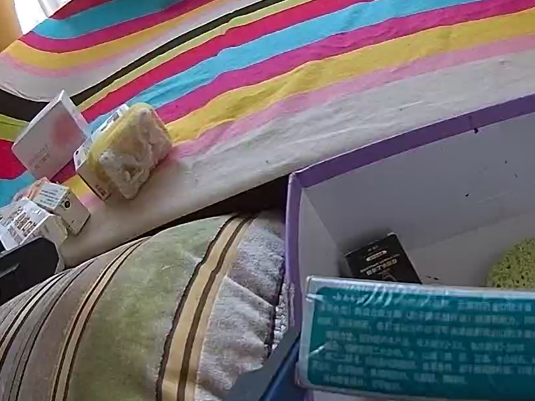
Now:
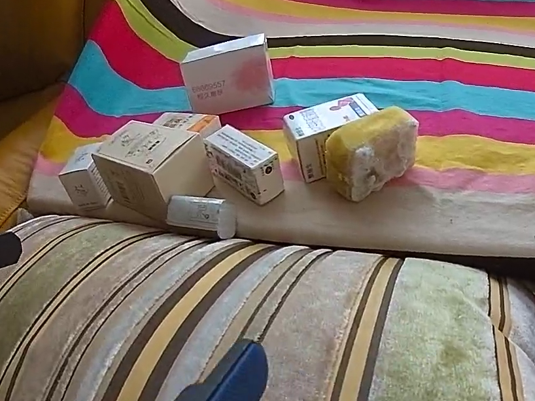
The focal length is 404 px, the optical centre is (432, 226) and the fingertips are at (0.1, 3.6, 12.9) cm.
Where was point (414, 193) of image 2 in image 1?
[173, 169]
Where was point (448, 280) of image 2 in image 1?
[177, 237]
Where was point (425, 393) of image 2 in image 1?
[105, 343]
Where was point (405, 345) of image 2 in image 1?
[105, 308]
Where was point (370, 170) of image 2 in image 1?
[122, 168]
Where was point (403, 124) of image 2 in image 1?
[135, 116]
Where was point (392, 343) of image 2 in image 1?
[98, 310]
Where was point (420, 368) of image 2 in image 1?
[108, 324]
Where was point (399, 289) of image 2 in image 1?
[124, 265]
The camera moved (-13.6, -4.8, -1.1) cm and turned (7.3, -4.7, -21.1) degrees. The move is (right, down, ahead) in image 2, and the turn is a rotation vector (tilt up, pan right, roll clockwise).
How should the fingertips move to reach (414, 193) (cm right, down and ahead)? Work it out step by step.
Match in image 1: (173, 169)
Lens distortion: too large to triangulate
Estimated depth ≈ 28.4 cm
Right of the camera = (x − centre x) × depth / focal length = (414 − 432) × 28.4 / 404 = -1.3 cm
Down from the camera = (y − centre y) × depth / focal length = (193 − 226) × 28.4 / 404 = -2.3 cm
From the fingertips = (right, down, depth) − fingertips = (-1.3, -2.3, 28.4) − (0.1, 3.6, 12.9) = (-1.4, -5.9, 15.5) cm
Is that point where the fingertips would close? no
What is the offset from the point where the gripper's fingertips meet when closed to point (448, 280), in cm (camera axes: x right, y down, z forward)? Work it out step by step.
Match in image 1: (177, 237)
Lens distortion: too large to triangulate
Estimated depth ≈ 22.3 cm
Right of the camera = (x − centre x) × depth / focal length = (448 − 432) × 22.3 / 404 = 0.9 cm
Down from the camera = (y − centre y) × depth / focal length = (280 − 226) × 22.3 / 404 = 3.0 cm
From the fingertips = (right, down, depth) − fingertips = (0.9, 3.0, 22.3) − (0.1, 3.6, 12.9) = (0.8, -0.6, 9.4) cm
Is that point where the fingertips would close? no
